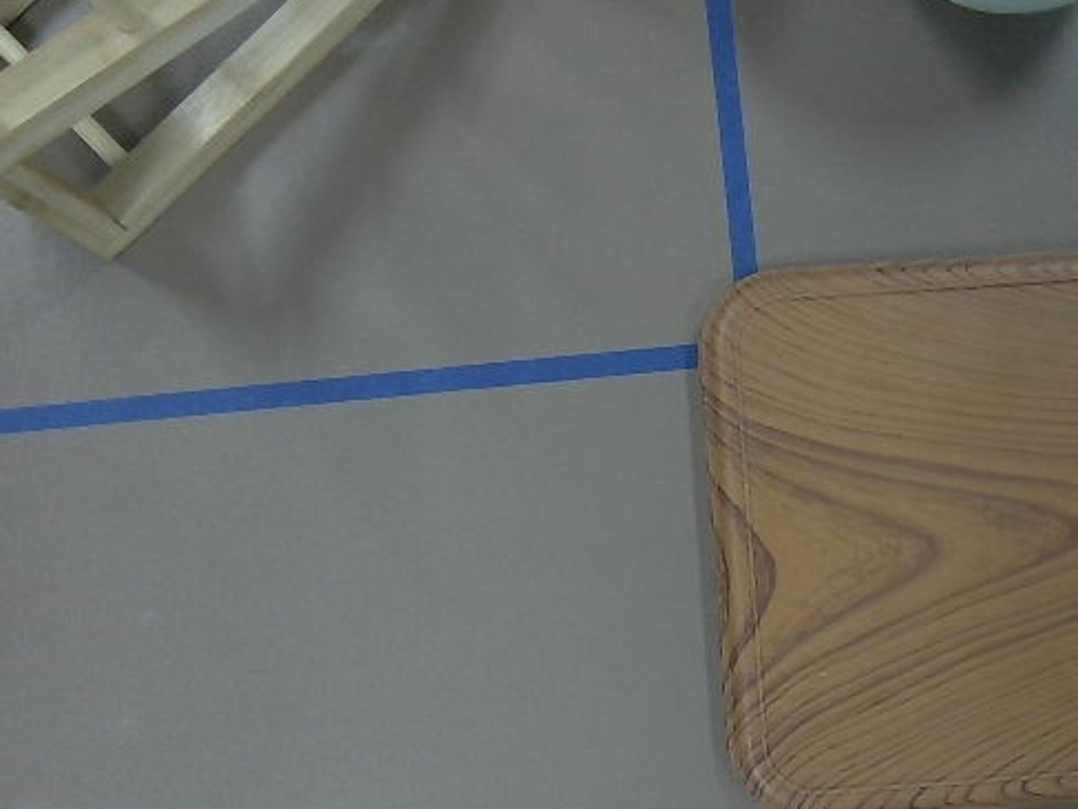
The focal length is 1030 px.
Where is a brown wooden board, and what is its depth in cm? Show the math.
Pixel: (992, 606)
Endpoints: (1037, 260), (1069, 800)
Span in the image = sqrt((1069 - 1037)^2 + (800 - 260)^2) = 541 px
Physical span ≈ 21.3 cm
Distance from the camera = focal length * physical span / span in the image = 1030 * 21.3 / 541 = 40.6 cm
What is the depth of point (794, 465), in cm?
40.5
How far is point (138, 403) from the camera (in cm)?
41.5
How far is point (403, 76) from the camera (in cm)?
42.3
